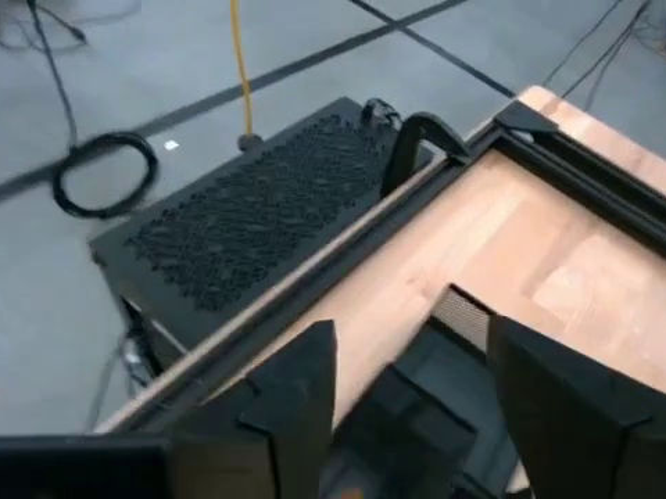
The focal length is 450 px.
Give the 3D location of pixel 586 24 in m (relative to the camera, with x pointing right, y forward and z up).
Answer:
(1.670, 2.835, 1.489)

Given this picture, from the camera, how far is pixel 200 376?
0.287 m

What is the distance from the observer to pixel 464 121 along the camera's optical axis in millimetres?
1992

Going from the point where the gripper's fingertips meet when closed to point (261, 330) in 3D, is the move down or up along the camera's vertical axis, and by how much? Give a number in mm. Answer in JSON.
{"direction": "down", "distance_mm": 34}

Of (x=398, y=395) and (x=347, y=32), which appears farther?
(x=347, y=32)

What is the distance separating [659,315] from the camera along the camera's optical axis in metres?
0.377

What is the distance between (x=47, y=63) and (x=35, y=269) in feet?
3.189

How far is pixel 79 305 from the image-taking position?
1.231 m

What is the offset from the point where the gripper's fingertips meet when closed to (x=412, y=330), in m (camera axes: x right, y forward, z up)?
(0.041, 0.223, -0.040)

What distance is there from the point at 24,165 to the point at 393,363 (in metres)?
1.592

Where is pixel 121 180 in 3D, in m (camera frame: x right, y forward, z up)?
(-0.656, 1.450, 0.214)

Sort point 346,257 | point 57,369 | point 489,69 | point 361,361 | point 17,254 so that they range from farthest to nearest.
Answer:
point 489,69 → point 17,254 → point 57,369 → point 346,257 → point 361,361

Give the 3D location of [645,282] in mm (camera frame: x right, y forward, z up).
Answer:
(295, 399, -31)

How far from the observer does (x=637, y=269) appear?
407 mm

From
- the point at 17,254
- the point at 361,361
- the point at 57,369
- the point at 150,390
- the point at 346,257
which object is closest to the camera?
the point at 150,390

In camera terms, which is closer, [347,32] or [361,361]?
[361,361]

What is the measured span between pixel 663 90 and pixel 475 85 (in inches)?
49.10

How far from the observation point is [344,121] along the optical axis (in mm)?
912

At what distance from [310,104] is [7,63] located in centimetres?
113.2

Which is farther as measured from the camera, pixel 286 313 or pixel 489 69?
pixel 489 69

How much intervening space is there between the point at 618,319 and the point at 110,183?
1.445m

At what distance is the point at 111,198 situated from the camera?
4.610 feet

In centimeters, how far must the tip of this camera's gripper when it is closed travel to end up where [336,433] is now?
18.9

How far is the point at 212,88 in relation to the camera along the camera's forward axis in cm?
186.1

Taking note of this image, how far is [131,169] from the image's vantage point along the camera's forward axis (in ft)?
4.867

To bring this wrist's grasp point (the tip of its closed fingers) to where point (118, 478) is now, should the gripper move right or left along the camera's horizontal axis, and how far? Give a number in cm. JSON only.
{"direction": "left", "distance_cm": 3.6}

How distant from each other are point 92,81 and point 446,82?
152.4 centimetres
